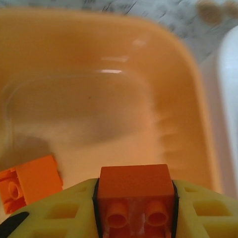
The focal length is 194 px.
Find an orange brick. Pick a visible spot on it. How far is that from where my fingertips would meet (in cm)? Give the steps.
Where the fingertips would meet: pixel (135, 189), depth ≈ 9.4 cm
Orange brick: pixel (135, 182), depth ≈ 7.8 cm
Forward = object depth − fingertip depth = 7.8 − 9.4 = -1.6 cm
Right of the fingertips ≈ 0.0 cm
Down from the fingertips ≈ -0.9 cm
Total distance = √(forward² + right² + down²) = √((-1.6)² + 0.0² + (-0.9)²) = 1.8 cm
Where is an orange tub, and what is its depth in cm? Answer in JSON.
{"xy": [190, 104], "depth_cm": 14.7}
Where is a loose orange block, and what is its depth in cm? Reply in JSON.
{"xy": [29, 182], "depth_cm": 13.1}
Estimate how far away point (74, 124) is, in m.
0.169
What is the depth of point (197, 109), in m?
0.142
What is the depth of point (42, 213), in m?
0.063
